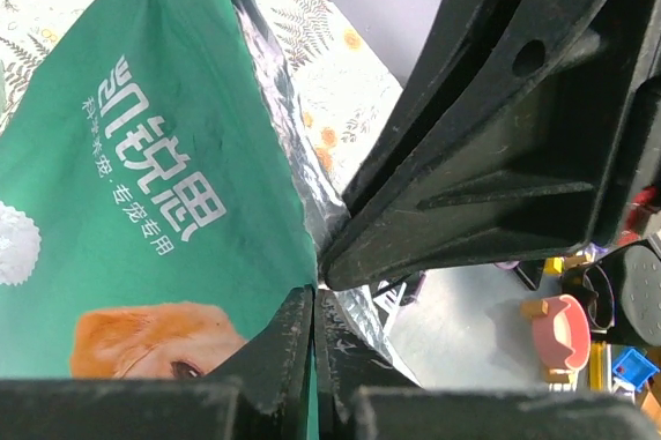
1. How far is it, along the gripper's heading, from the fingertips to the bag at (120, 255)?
approximately 35 millimetres
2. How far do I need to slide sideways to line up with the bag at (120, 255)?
left by 74 millimetres
